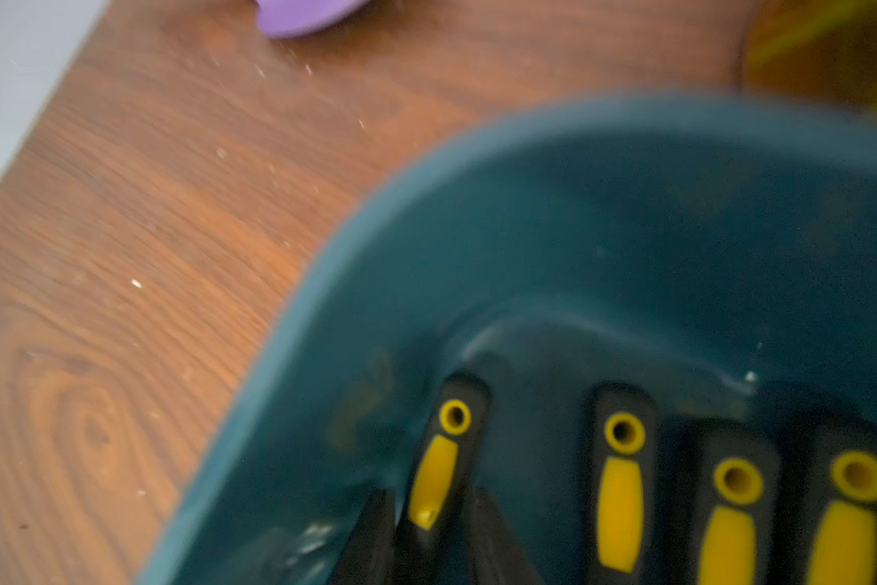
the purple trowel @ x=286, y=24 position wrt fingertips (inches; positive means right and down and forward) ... (-2.5, -5.1, 6.0)
